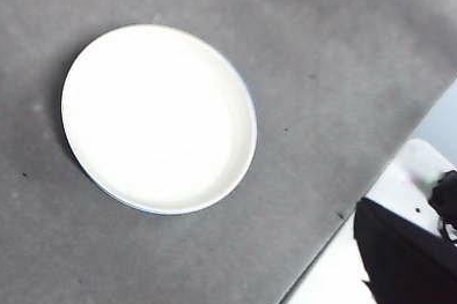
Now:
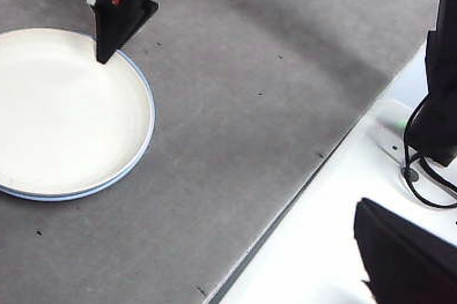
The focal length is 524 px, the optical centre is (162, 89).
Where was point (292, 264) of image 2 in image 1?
out of view
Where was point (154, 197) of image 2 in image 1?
[161, 268]
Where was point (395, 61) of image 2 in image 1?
[434, 89]
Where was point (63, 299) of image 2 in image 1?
out of view
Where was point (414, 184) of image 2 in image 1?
hidden
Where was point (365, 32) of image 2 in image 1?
[408, 46]
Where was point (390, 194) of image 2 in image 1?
hidden
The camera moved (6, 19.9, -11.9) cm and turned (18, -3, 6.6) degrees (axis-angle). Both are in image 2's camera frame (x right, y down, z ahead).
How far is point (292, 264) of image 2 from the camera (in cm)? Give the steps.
In image 1: out of view, so can't triangulate
Depth by eye ≈ 51.2 cm
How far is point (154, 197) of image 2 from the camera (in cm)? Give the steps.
In image 1: (161, 268)
Lens distortion: small
Without the rotation = (161, 268) rotated by (-18, 3, -6.6) degrees = (226, 479)
Disparity in y = 479 - 197 = 282 px
Pixels from centre = 479 - 89 = 390 px
Depth = (focal length · move down - pixels from centre · move ahead) / disparity = (524 · 19.9 - 390 · (-11.9)) / 282 = (10427.6 - (-4641)) / 282 = 15068.6 / 282 = 53.4 cm
